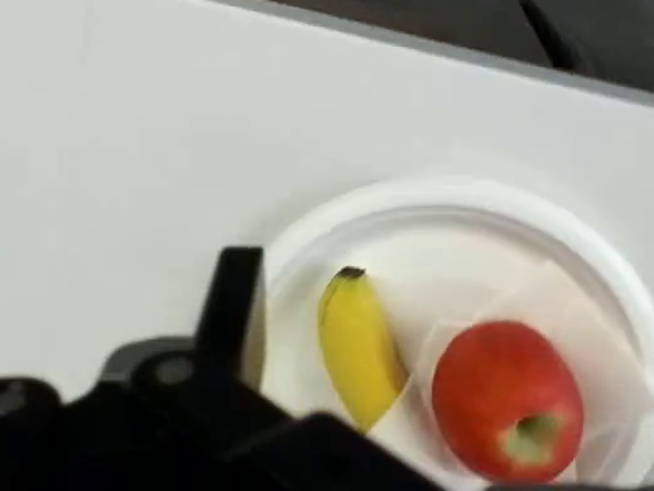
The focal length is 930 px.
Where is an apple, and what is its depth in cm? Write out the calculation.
Location: (500, 395)
Edge pixels: (431, 402), (583, 402)
Span in pixels = 583 - 431 = 152 px
Real span ≈ 6.9 cm
Depth = focal length × real span / span in pixels = 930 × 6.9 / 152 = 42.2 cm
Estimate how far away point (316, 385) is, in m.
0.492
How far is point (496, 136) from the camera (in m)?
0.440
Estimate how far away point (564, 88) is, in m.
0.430
